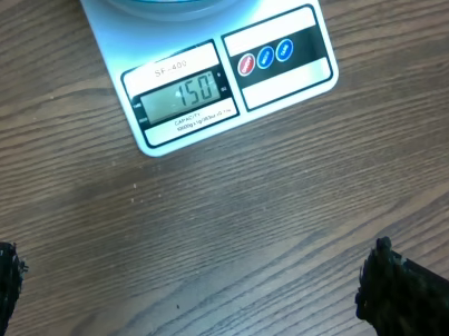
How far ahead of your fingertips is the bowl seen at (x=173, y=0), counting only the way the gripper faces? -> 11.2 centimeters
how much left or right till im lined up with the scale seen at (x=118, y=38) -> left 5.2 centimeters
how much do we shift the wrist sideways to center the fingers on the bowl seen at (x=173, y=0) -> left 1.1 centimeters
Tell me whether the jaws would still fall short of the scale seen at (x=118, y=38) once pushed 10 centimeters along their axis. True or false? -> true
